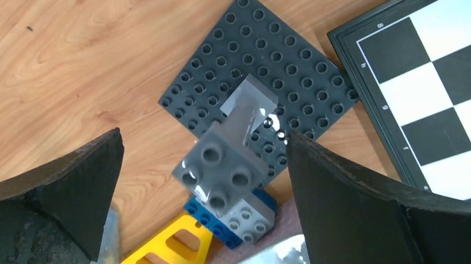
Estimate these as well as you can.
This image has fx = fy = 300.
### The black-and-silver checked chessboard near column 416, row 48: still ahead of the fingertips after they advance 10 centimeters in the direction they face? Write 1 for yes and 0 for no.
0

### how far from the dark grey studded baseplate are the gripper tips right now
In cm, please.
Measured at the fingertips, my distance to the dark grey studded baseplate is 12.2 centimeters.

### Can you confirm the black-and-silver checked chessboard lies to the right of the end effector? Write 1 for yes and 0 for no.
1

